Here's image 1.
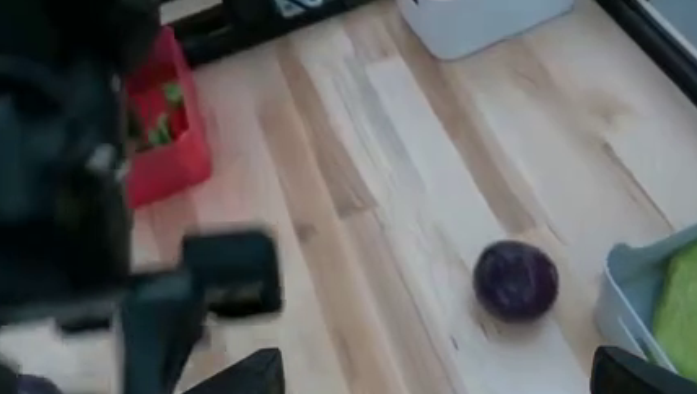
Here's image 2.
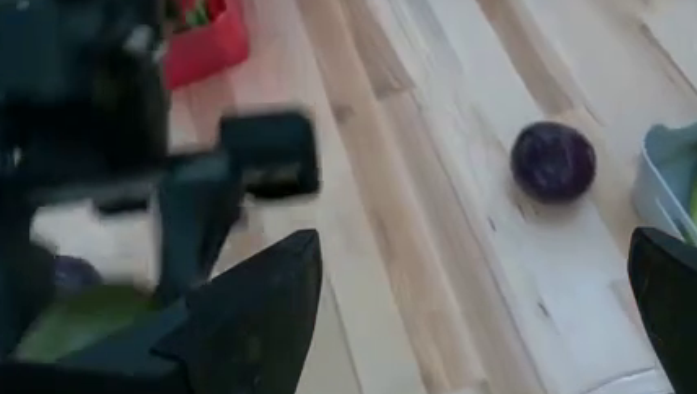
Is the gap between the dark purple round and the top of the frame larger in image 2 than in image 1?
no
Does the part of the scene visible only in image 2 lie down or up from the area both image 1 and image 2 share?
down
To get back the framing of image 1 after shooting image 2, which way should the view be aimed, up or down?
up
